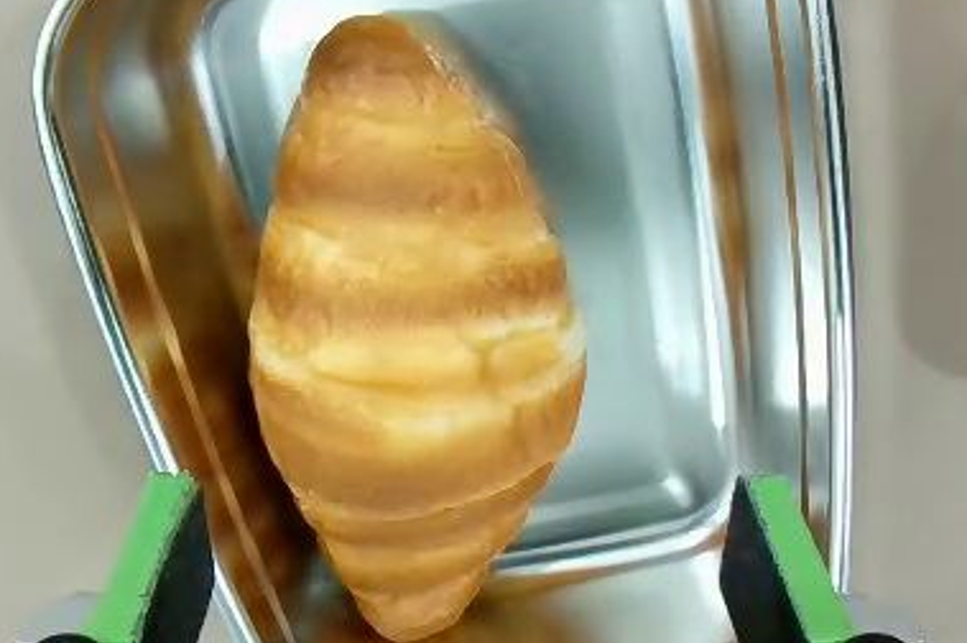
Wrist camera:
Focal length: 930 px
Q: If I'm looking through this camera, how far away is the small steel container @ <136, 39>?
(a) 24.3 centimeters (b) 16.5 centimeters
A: b
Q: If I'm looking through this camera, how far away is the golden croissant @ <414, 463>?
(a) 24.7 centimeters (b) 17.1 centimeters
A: b
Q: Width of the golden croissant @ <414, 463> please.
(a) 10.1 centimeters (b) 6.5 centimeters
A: b
